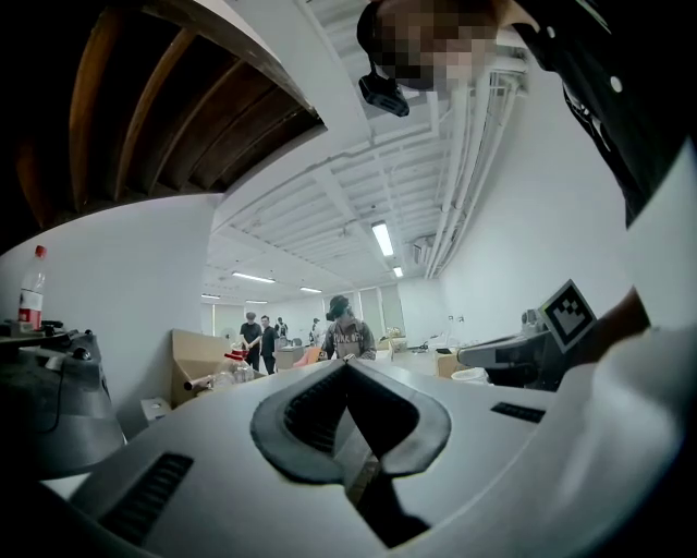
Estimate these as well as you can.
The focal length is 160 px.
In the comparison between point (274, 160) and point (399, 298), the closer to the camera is point (274, 160).
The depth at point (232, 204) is 1.38 m.
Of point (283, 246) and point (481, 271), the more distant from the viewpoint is point (283, 246).
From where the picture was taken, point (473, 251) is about 2.24 m away.
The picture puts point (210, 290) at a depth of 3.85 m.
